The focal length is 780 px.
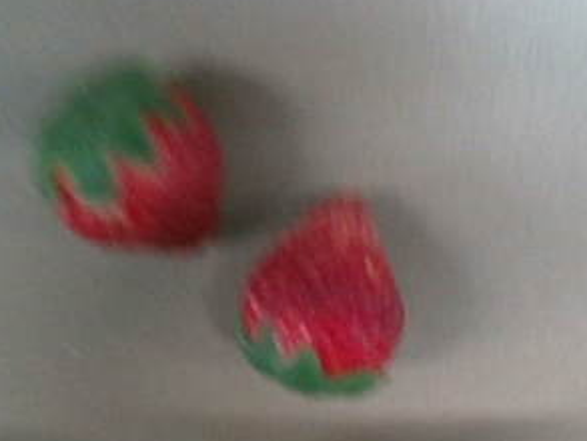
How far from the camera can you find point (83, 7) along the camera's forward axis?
0.148 metres

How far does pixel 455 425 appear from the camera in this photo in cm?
16.3

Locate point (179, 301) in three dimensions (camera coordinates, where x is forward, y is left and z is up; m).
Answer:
(0.161, 0.023, -0.017)

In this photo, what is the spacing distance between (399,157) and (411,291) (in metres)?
0.028

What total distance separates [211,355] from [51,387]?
0.117 ft

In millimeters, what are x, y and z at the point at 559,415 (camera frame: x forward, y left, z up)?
(161, -58, -42)

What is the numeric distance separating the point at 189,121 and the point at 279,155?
1.00 inches

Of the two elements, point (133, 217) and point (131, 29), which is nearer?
point (133, 217)

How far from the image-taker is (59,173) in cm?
12.6

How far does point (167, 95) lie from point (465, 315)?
0.073m

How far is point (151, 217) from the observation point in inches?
5.07

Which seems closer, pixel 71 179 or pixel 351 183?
pixel 71 179

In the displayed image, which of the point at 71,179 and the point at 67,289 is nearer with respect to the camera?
the point at 71,179

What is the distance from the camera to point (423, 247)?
15.4cm

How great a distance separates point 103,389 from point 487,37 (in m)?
0.106

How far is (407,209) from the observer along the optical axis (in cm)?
15.3

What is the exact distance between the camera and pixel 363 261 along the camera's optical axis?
0.135 metres

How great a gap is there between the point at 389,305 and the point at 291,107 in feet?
0.139

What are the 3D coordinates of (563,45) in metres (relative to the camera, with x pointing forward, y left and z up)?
(0.142, -0.050, 0.032)

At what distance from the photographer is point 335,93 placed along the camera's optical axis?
14.8 cm

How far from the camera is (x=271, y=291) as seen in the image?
134 millimetres
